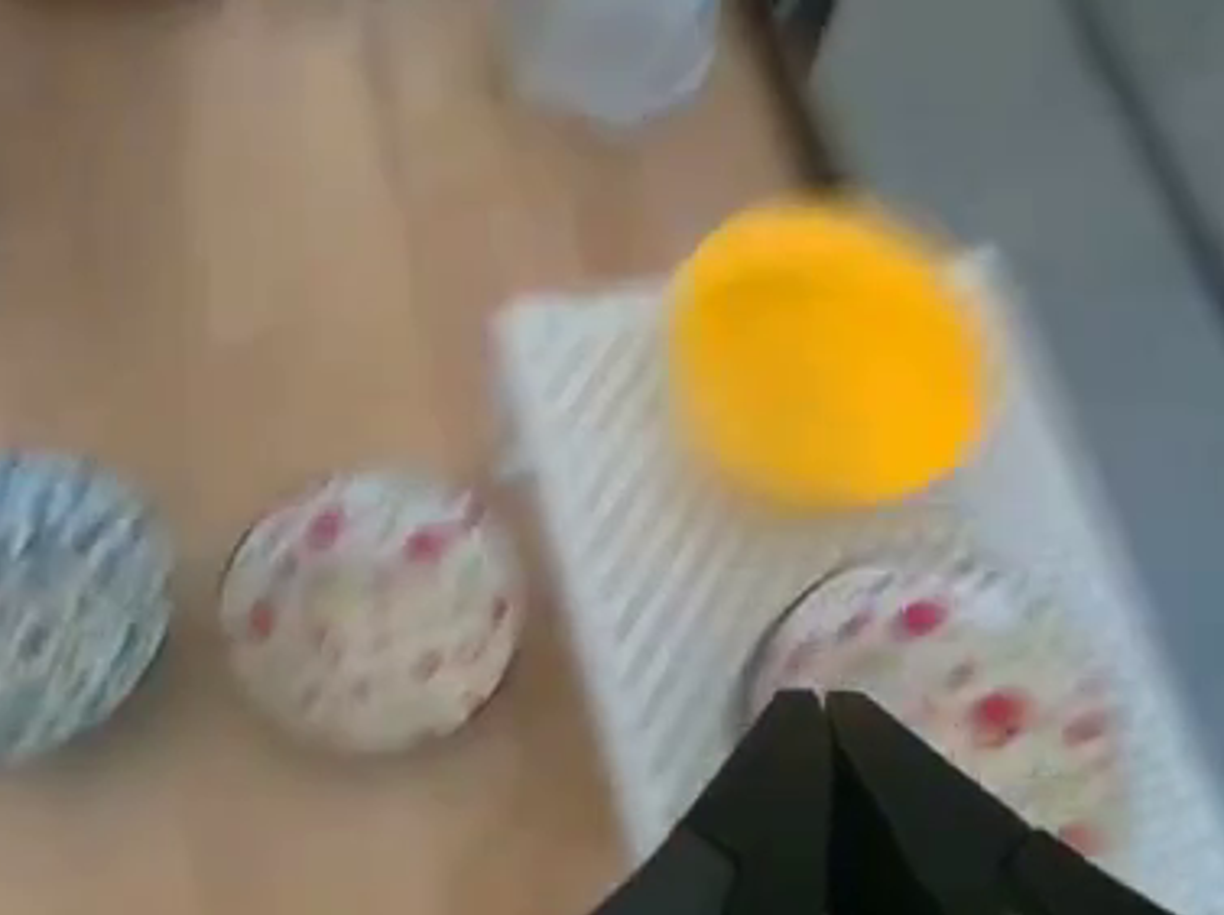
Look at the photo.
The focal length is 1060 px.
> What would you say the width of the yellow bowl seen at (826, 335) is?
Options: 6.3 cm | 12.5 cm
12.5 cm
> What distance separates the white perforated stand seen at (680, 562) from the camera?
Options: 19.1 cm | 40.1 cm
40.1 cm
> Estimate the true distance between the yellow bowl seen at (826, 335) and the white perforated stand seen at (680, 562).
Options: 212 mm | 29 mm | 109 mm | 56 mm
109 mm
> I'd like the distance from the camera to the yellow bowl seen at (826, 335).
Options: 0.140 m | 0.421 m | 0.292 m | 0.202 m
0.421 m
